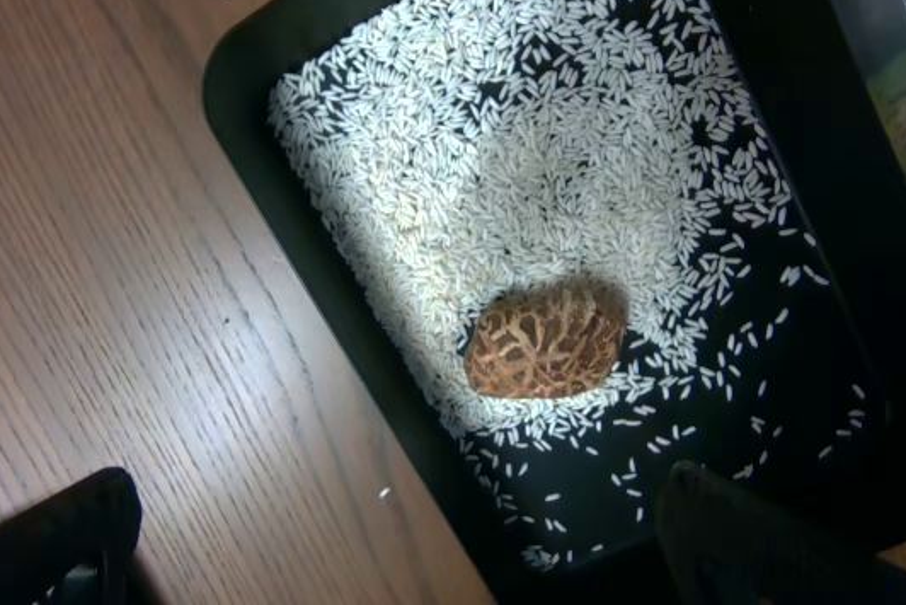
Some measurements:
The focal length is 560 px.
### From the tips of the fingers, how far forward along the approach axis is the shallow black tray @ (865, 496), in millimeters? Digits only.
95

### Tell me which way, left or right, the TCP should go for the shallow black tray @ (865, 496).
right

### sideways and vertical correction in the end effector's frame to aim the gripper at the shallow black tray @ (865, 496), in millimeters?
191 to the right and 98 down

